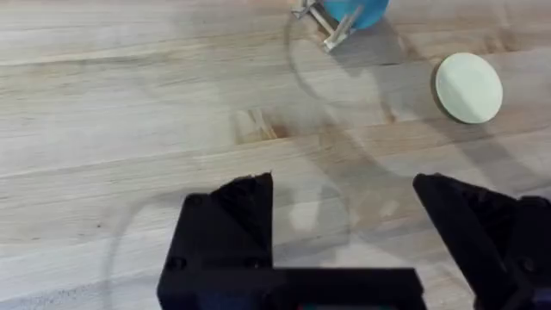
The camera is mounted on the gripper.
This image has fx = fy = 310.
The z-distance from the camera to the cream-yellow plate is 48.5 centimetres.
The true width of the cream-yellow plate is 11.4 centimetres.
